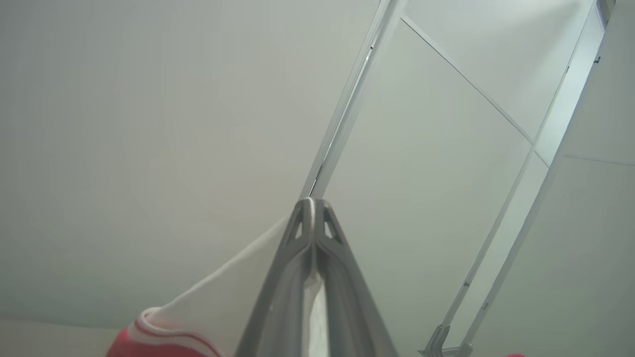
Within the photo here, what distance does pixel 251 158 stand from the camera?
64.1 cm

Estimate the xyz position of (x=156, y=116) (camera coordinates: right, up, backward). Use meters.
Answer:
(-0.356, 0.159, -0.521)

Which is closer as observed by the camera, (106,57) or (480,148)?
(106,57)

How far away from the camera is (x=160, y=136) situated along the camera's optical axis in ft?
1.753

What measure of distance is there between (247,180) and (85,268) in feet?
1.358

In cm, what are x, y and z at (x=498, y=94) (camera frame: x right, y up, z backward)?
(72.1, 38.0, -95.7)

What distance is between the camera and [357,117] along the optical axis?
2.402 ft

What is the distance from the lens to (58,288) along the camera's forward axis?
1.665ft

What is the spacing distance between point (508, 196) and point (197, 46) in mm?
1409

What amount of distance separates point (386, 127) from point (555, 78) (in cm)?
100.8

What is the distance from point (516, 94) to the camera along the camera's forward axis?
100.6cm

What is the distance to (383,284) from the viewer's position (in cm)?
98.5

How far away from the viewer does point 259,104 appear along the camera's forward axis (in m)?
0.608

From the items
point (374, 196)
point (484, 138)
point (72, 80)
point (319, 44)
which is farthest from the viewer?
point (484, 138)

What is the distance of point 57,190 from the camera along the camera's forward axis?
1.541ft

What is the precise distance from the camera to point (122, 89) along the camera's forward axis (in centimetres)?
48.0

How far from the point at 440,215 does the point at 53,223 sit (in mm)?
1201

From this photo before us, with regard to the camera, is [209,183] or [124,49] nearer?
[124,49]

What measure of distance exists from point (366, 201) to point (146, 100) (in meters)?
0.670

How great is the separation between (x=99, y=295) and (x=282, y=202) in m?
0.494

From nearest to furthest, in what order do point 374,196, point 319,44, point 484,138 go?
point 319,44, point 374,196, point 484,138

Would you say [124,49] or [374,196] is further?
[374,196]

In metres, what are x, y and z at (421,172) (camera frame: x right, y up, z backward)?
(0.389, 0.062, -0.917)
